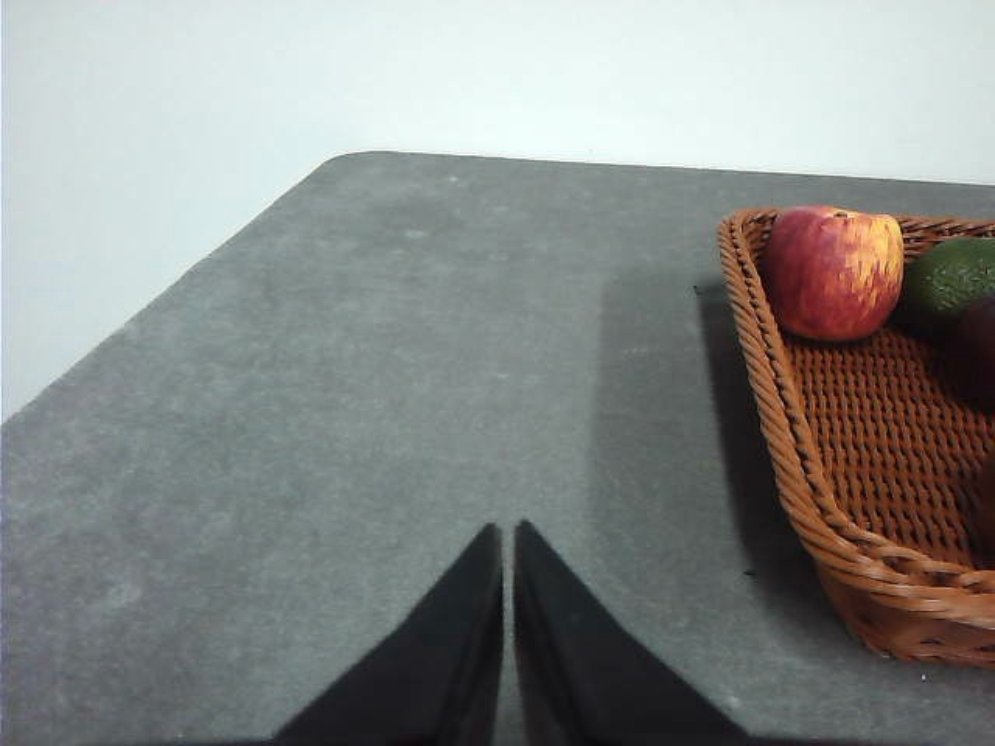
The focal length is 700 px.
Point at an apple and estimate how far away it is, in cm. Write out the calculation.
Location: (830, 264)
Edges: (822, 338), (840, 209)
Span in pixels = √((840 − 822)² + (338 − 209)²) = 130 px
Real span ≈ 6.7 cm
Depth = focal length × real span ÷ span in pixels = 700 × 6.7 ÷ 130 = 36.1 cm
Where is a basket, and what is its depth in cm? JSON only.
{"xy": [879, 451], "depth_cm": 31.4}
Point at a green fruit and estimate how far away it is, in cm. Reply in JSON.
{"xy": [952, 275], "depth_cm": 36.7}
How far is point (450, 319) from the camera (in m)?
0.428
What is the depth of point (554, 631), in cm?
8.5
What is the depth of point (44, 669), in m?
0.227
